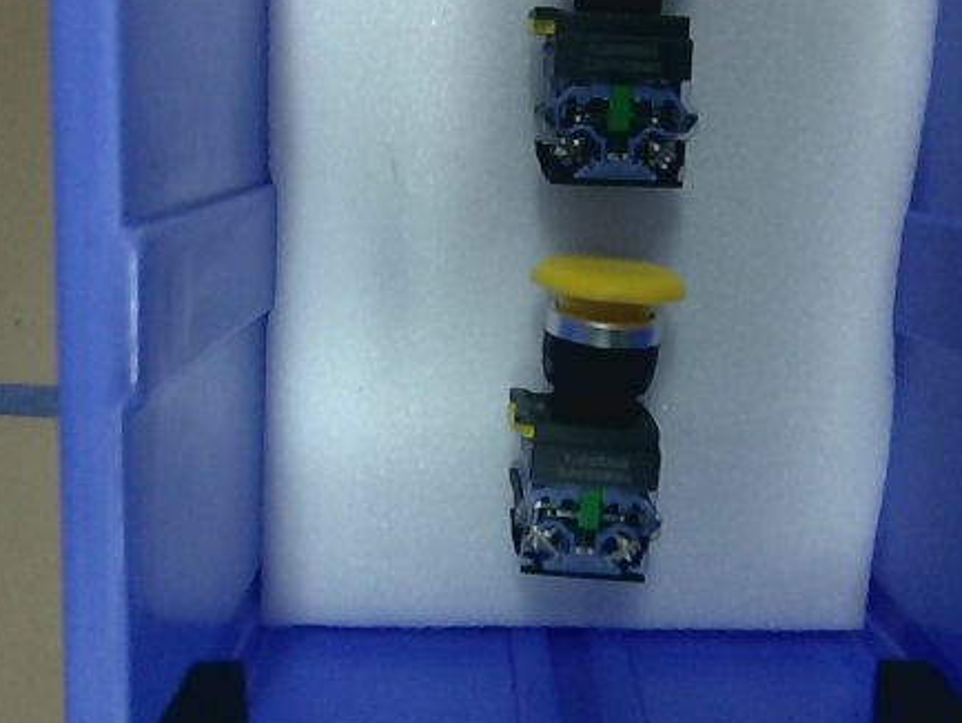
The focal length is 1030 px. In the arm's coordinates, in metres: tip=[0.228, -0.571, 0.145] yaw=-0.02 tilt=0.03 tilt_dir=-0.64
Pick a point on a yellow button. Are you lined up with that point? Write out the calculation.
Yellow button: at (599, 420)
Where the gripper would land: (531, 495)
Offset right in the picture ≈ 0.017 m
Offset up in the picture ≈ 0.018 m
Picture right, in the arm's axes = (cos(yaw), sin(yaw)) = (cos(-0.02), sin(-0.02)) = (1.000, -0.020)
Picture up, in the arm's axes = (-sin(yaw), cos(yaw)) = (0.020, 1.000)
Move = offset right × picture right + offset up × picture up = 0.017 × (1.000, -0.020) + 0.018 × (0.020, 1.000) = (0.017, 0.018) m
Goal = tip + move = (0.228, -0.571) + (0.017, 0.018) = (0.245, -0.553) m
Distance to move = √(0.017² + 0.018²) = 0.025 m
Lined up (within 0.02 m)? 0.025 ≥ 0.02, so no
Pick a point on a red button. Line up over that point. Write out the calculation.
Red button: at (617, 21)
Where the gripper would land: (531, 495)
Offset right in the picture ≈ 0.021 m
Offset up in the picture ≈ 0.113 m
Picture right, in the arm's axes = (cos(yaw), sin(yaw)) = (cos(-0.02), sin(-0.02)) = (1.000, -0.020)
Picture up, in the arm's axes = (-sin(yaw), cos(yaw)) = (0.020, 1.000)
Move = offset right × picture right + offset up × picture up = 0.021 × (1.000, -0.020) + 0.113 × (0.020, 1.000) = (0.023, 0.113) m
Goal = tip + move = (0.228, -0.571) + (0.023, 0.113) = (0.251, -0.458) m
Distance to move = √(0.023² + 0.113²) = 0.115 m
Lined up before moving (within 0.02 m)? 0.115 ≥ 0.02, so no
